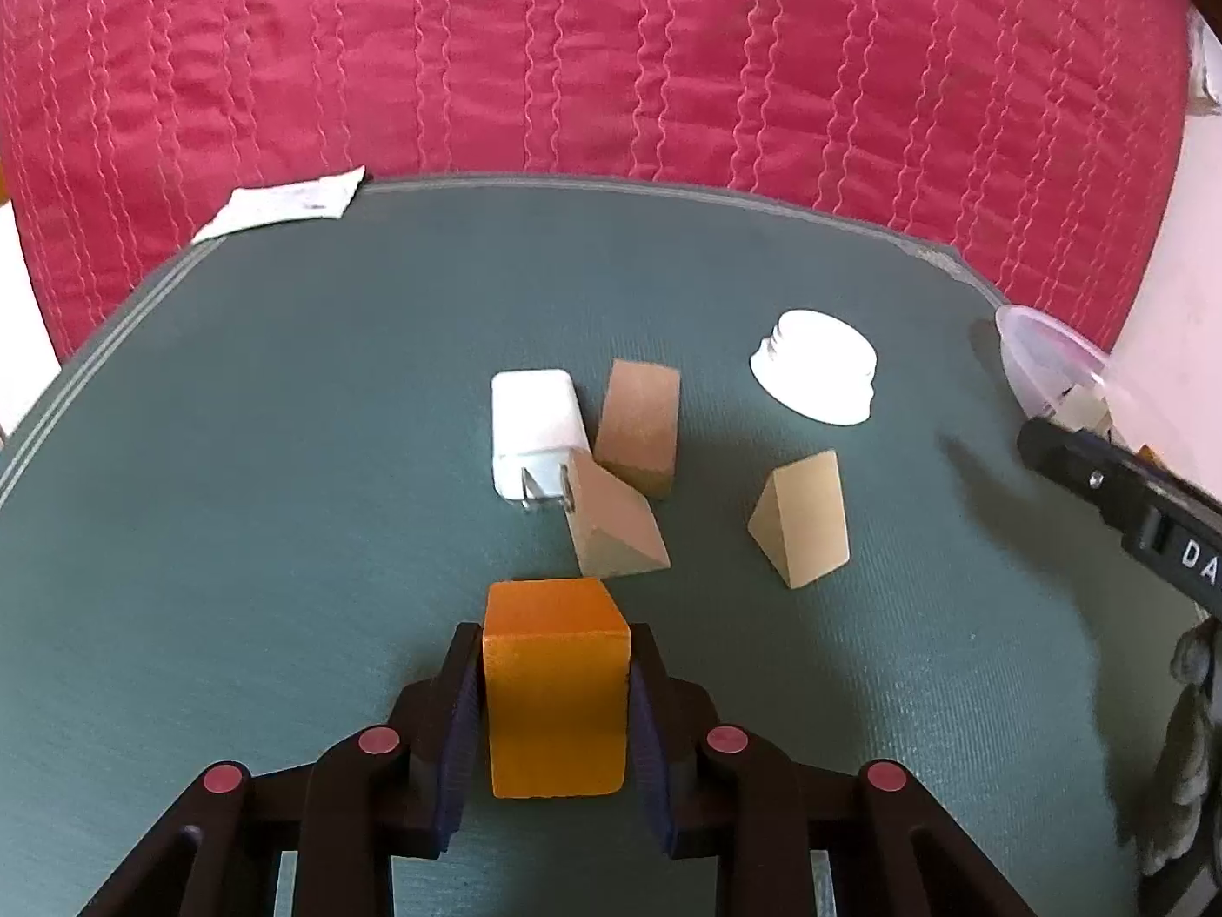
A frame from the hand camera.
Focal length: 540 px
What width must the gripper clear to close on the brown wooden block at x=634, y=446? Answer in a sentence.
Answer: The brown wooden block at x=634, y=446 is roughly 2.7 cm across.
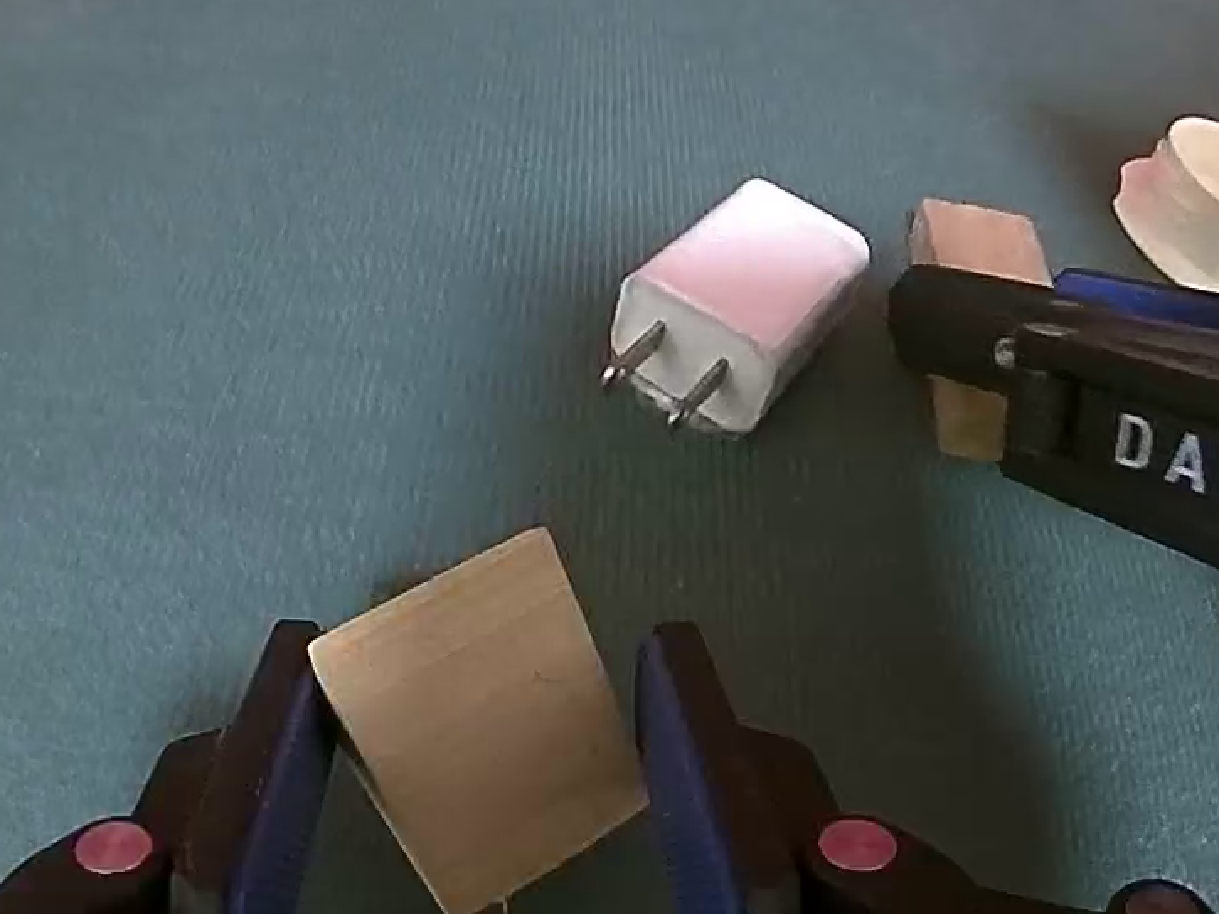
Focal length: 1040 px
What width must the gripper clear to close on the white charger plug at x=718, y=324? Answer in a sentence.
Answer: The white charger plug at x=718, y=324 is roughly 3.1 cm across.
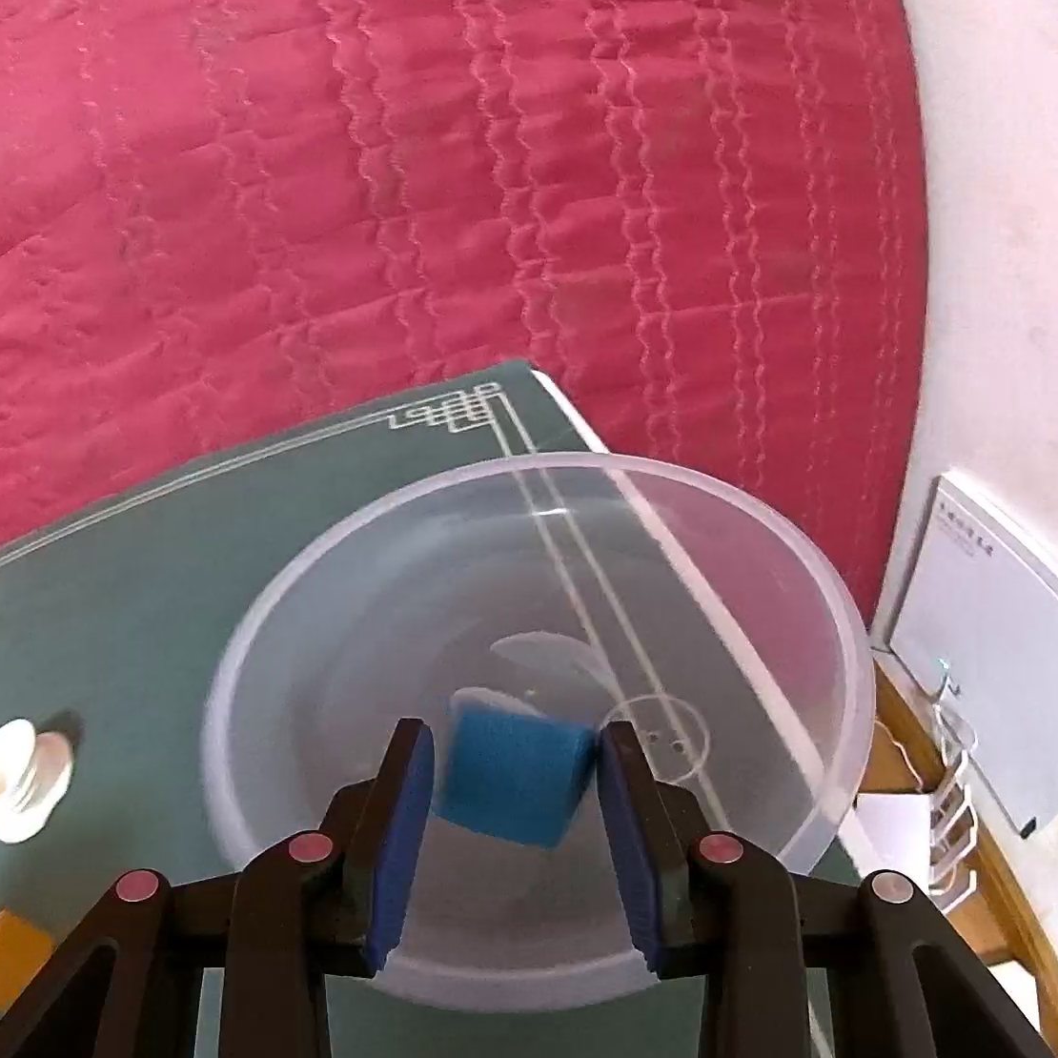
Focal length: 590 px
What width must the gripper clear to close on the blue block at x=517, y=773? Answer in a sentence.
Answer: The blue block at x=517, y=773 is roughly 2.9 cm across.
